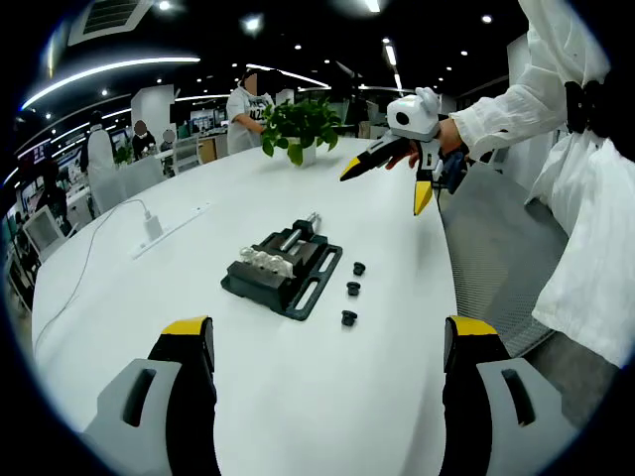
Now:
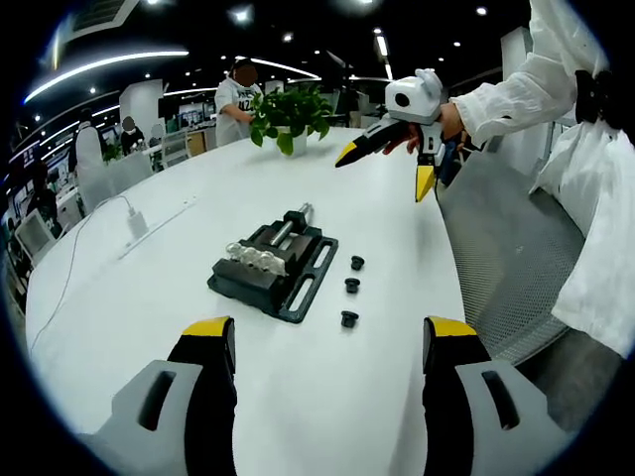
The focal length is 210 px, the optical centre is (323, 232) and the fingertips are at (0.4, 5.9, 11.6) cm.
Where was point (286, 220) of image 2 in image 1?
[295, 228]
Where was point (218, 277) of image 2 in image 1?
[232, 277]
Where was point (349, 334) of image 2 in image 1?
[349, 332]
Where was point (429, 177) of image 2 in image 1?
[426, 192]
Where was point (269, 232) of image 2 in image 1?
[279, 239]
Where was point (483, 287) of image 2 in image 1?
[479, 291]
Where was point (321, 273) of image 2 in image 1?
[326, 276]
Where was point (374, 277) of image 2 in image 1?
[374, 281]
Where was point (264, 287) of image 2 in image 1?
[273, 287]
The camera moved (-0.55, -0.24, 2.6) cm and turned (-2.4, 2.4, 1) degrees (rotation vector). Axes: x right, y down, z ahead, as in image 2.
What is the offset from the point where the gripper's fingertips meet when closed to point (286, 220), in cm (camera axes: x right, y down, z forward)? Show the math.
Same point in image 1: (295, 228)
Lens distortion: small
Corrected for the turn = (295, 228) rotated by (2.4, -2.4, -1) degrees = (286, 220)
Disparity in x = 286 - 286 = 0 px, too small to triangulate
Estimated depth ≈ 31.2 cm
Right of the camera ≈ -5.7 cm
Down from the camera ≈ -1.8 cm
From the fingertips = (right, down, depth) - fingertips = (-5.7, -1.8, 31.2) - (0.4, 5.9, 11.6) = (-6.1, -7.7, 19.6) cm
Is that point where the fingertips would close? no
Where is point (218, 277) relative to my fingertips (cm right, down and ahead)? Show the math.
Same point in image 1: (232, 277)
Lens distortion: too large to triangulate
Estimated depth ≈ 21.6 cm
Right of the camera ≈ -12.1 cm
Down from the camera ≈ 5.1 cm
From the fingertips = (right, down, depth) - fingertips = (-12.1, 5.1, 21.6) - (0.4, 5.9, 11.6) = (-12.5, -0.8, 10.0) cm
Is that point where the fingertips would close? no
